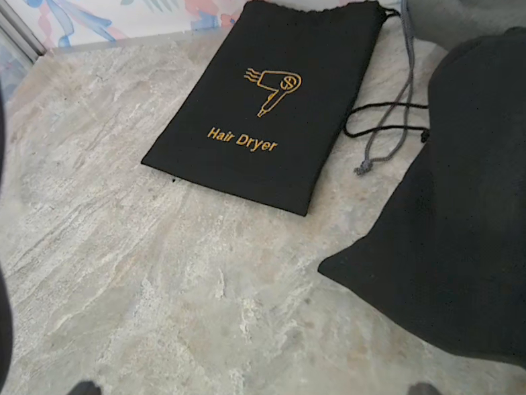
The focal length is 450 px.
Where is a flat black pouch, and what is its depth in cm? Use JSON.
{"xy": [265, 171], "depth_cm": 47.3}
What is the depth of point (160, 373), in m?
0.39
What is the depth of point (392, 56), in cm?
51.7
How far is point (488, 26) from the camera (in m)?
0.38
